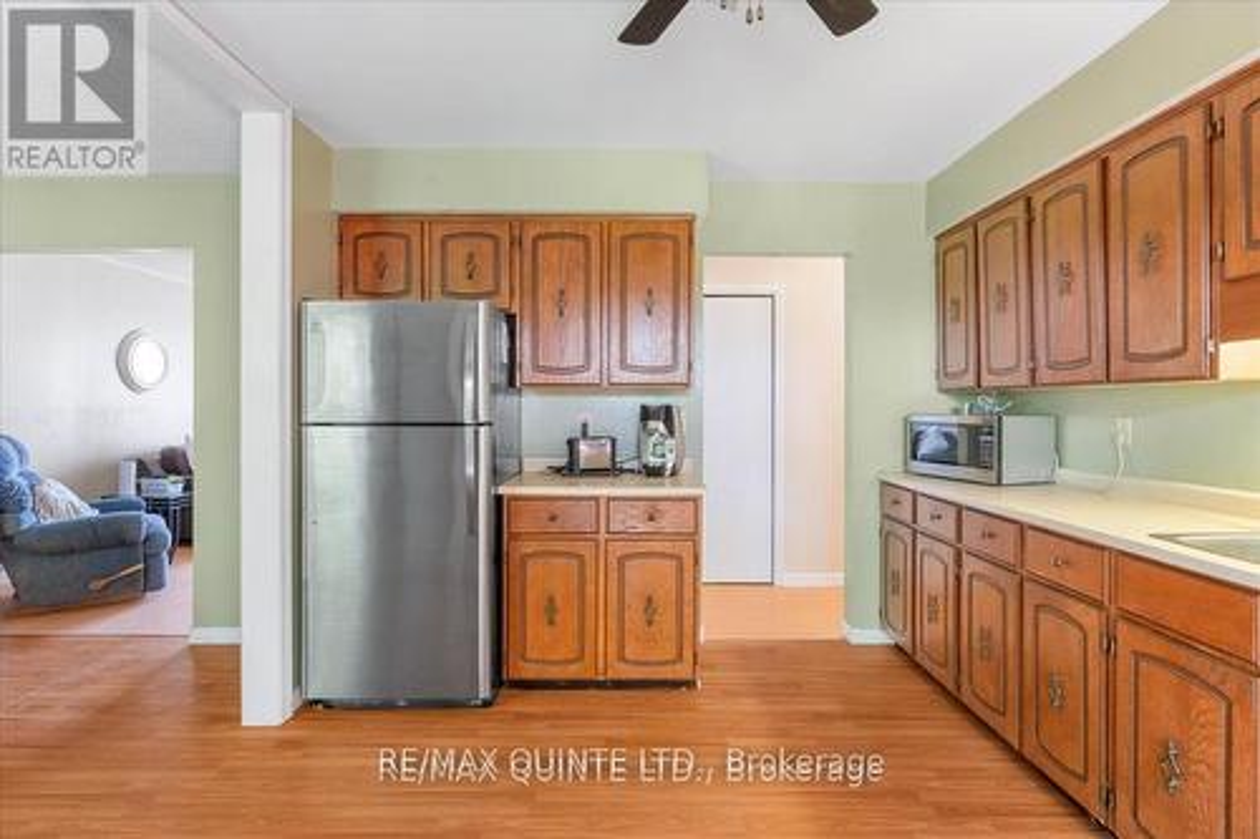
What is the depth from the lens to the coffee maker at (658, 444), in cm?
346.5
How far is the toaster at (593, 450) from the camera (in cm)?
350.8
